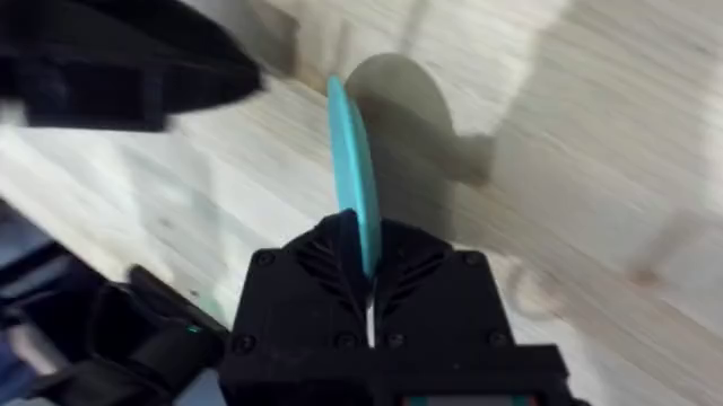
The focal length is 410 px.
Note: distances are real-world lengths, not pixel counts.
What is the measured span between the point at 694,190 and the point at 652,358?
4.15 inches

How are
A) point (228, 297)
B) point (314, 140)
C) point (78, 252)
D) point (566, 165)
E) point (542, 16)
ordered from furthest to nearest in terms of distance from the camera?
point (78, 252) > point (228, 297) > point (314, 140) > point (566, 165) > point (542, 16)

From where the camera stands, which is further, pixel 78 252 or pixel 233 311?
pixel 78 252

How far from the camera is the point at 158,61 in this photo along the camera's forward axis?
16.7cm

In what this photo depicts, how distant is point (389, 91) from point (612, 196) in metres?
0.123

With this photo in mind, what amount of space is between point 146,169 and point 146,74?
0.715 feet

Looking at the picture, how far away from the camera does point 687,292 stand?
0.204 meters

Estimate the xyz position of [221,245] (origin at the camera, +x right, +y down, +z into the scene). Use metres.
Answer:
(-0.125, 0.042, 0.359)

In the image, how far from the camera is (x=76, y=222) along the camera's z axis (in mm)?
463

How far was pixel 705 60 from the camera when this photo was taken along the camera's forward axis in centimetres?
15.9

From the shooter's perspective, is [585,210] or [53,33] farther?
[585,210]

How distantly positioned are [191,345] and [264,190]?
0.627ft

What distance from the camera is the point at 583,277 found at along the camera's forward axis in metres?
0.225

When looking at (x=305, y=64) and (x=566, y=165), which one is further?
(x=305, y=64)

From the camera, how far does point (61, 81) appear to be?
0.160 m

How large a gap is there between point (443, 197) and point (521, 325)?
9.7 centimetres

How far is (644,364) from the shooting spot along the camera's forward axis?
23.3 cm

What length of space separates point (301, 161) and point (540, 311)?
0.176 meters

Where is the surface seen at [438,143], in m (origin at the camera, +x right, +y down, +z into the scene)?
(0.039, -0.029, 0.225)

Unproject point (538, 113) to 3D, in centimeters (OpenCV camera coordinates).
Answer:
(8.1, -4.0, 19.5)

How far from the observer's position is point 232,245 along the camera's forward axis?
0.352 m

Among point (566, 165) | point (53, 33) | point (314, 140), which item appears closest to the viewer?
point (53, 33)

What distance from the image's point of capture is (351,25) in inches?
8.50
